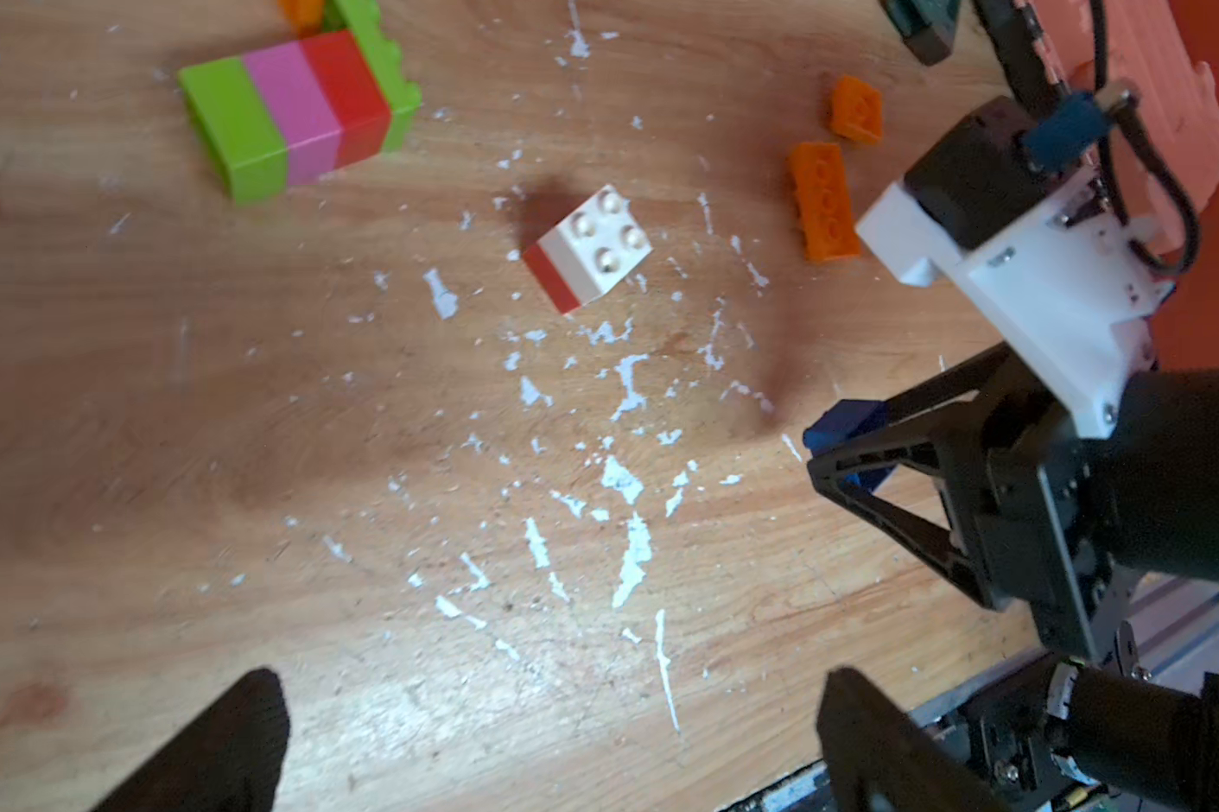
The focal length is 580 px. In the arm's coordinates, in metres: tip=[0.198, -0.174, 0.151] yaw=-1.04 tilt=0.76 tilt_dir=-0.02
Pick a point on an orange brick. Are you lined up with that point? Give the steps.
Orange brick: at (813, 163)
Spot straight below the gripper: (384, 570)
Error right in the image ≈ 0.226 m
Error up in the image ≈ 0.194 m
Image right, in the arm's axes = (cos(yaw), sin(yaw)) = (cos(-1.04), sin(-1.04)) = (0.506, -0.862)
Image up, in the arm's axes = (-sin(yaw), cos(yaw)) = (0.862, 0.506)
Move = error right · image right + error up · image up = 0.226 · (0.506, -0.862) + 0.194 · (0.862, 0.506) = (0.282, -0.097) m
New position = tip + move = (0.198, -0.174) + (0.282, -0.097) = (0.480, -0.271) m
Distance to move = √(0.282² + (-0.097)²) = 0.298 m
Lined up (within 0.02 m)? 0.298 ≥ 0.02, so no
